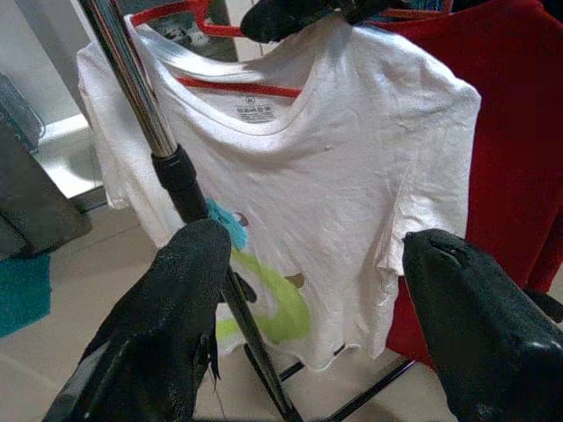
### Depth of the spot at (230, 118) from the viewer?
340 mm

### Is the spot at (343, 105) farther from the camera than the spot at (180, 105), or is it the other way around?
the spot at (180, 105)

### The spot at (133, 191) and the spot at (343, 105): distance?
283 mm

